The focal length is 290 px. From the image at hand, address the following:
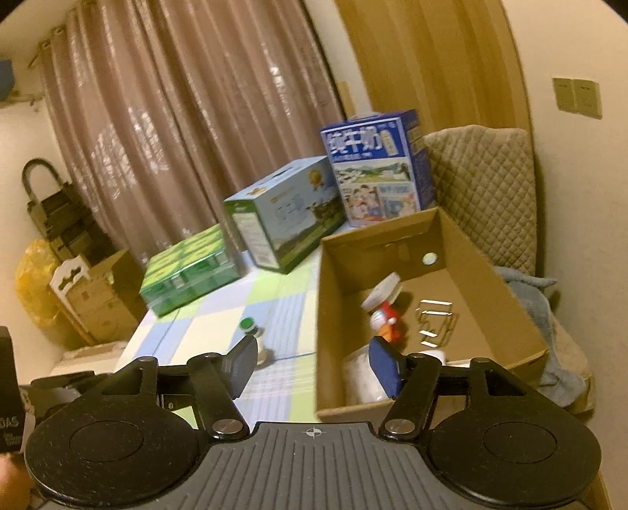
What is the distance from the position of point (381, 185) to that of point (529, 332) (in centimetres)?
51.3

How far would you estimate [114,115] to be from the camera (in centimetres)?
132.4

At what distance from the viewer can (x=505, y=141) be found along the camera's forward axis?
2.042 feet

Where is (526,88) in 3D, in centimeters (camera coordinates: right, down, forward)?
(63.6, -54.7, 57.4)

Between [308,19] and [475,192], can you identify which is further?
[308,19]

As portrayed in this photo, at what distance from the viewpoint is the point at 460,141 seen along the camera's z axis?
2.140 feet

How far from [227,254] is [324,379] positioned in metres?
0.521

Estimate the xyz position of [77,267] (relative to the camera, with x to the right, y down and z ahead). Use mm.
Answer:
(-1408, -26, 1338)

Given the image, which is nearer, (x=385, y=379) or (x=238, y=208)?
(x=385, y=379)

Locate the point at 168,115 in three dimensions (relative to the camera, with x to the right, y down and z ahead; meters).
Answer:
(-0.826, -0.883, 1.350)

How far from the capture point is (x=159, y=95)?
1280mm

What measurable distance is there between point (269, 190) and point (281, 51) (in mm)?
1116

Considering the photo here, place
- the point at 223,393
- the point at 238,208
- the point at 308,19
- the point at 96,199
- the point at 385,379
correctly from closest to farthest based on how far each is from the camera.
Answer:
the point at 223,393 < the point at 385,379 < the point at 238,208 < the point at 308,19 < the point at 96,199

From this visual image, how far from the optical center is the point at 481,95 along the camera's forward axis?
2.014 feet

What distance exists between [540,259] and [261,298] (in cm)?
95.1

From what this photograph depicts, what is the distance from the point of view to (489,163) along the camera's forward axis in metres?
0.660

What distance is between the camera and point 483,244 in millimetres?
761

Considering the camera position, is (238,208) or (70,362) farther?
(70,362)

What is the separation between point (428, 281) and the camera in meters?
0.515

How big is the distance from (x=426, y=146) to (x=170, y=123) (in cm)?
140.8

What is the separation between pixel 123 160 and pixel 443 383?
2007 millimetres

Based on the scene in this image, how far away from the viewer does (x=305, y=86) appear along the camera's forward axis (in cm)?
134.3

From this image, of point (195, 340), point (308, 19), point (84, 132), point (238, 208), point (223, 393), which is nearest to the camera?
point (223, 393)
